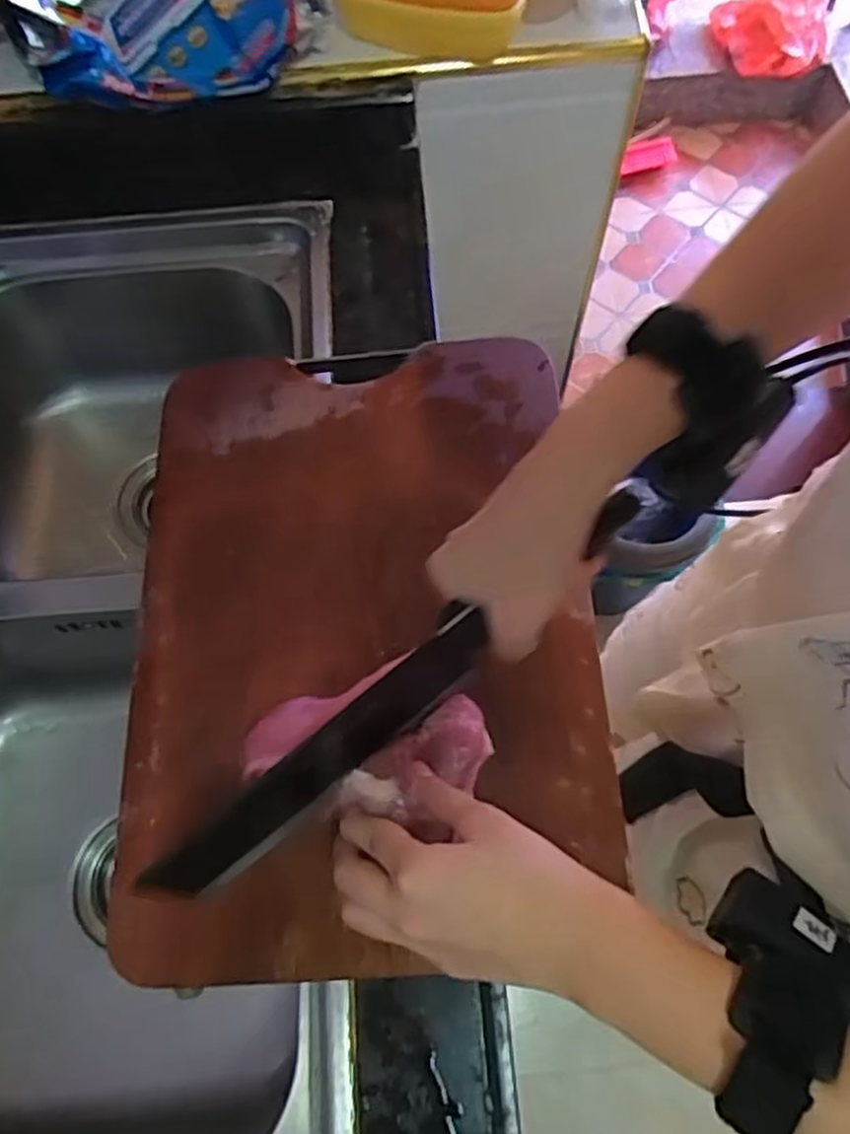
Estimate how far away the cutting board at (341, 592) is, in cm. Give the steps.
Endpoints: (422, 346), (422, 973)
True size ≈ 38.7 cm
Apparent size = 973 - 346 = 627 px
Focal length ≈ 730 px
Distance from the camera = focal length × true size / apparent size = 730 × 38.7 / 627 = 45.1 cm
